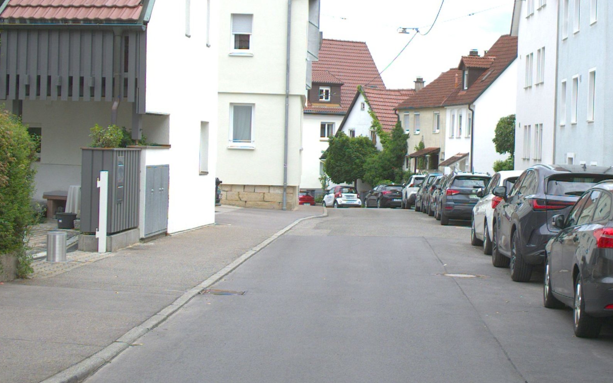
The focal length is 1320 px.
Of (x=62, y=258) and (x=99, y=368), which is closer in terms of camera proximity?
(x=99, y=368)

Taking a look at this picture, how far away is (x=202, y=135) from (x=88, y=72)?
4.40 meters

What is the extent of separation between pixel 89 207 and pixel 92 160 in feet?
5.46

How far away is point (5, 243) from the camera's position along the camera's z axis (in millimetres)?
14304

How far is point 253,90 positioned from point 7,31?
19729 mm

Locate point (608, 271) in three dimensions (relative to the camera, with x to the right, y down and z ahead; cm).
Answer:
(262, 69, 1143)

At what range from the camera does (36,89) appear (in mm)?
23581

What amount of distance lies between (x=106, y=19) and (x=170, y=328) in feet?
38.1

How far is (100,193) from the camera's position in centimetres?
2086

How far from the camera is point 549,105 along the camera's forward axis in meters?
48.5

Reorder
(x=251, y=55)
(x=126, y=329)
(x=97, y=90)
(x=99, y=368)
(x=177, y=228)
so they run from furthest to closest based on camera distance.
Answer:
(x=251, y=55)
(x=177, y=228)
(x=97, y=90)
(x=126, y=329)
(x=99, y=368)

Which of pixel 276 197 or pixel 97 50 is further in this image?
pixel 276 197

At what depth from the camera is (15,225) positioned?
14336mm

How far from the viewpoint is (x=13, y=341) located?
34.7ft

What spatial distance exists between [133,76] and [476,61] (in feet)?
180

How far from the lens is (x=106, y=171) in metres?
20.9

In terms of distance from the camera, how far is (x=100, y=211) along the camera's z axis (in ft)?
68.6

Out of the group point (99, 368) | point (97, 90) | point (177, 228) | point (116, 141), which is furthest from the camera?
point (177, 228)

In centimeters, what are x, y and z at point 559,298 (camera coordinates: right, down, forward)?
(287, 120, 1491)

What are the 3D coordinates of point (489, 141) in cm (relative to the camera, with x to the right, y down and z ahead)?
(1005, -275, 7240)

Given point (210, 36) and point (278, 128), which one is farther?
point (278, 128)

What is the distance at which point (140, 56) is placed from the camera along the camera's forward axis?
74.6 feet

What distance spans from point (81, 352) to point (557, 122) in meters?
37.7
